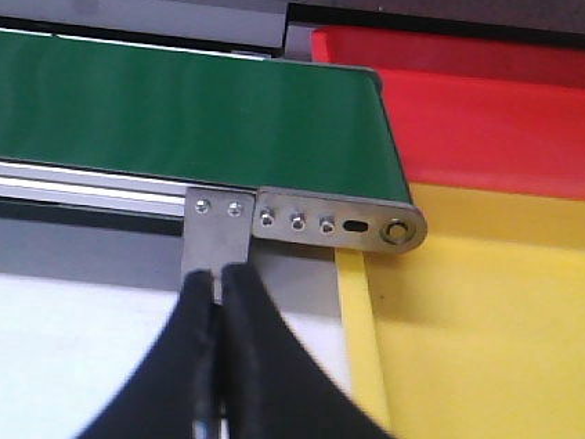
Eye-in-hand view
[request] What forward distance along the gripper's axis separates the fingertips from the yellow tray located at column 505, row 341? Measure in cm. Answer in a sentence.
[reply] To be level with the yellow tray located at column 505, row 341, the gripper must still advance 19 cm.
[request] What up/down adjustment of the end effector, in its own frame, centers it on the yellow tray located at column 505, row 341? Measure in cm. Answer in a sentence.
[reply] The up/down offset of the yellow tray located at column 505, row 341 from the tool axis, in the gripper's frame, is 14 cm down.
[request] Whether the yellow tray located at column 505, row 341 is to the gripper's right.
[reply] yes
